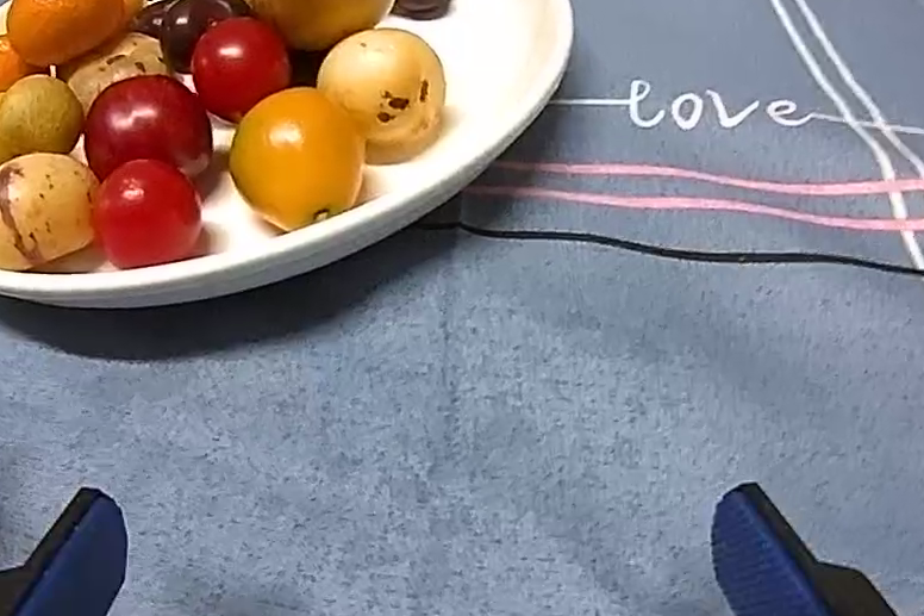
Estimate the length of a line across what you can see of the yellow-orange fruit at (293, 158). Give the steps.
Real span ≈ 3.7 cm
Edge pixels: (233, 181), (365, 132)
Apparent span = √((365 − 233)² + (181 − 132)²) = 141 px
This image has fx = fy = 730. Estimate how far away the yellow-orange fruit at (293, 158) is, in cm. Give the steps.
Depth = focal length × real span ÷ apparent span = 730 × 3.7 ÷ 141 = 19.2 cm
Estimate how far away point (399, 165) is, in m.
0.220
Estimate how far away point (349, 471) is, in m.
0.159
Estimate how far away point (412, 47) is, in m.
0.205
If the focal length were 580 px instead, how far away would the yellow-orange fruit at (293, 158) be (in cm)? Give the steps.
Depth = focal length × real span ÷ apparent span = 580 × 3.7 ÷ 141 = 15.2 cm
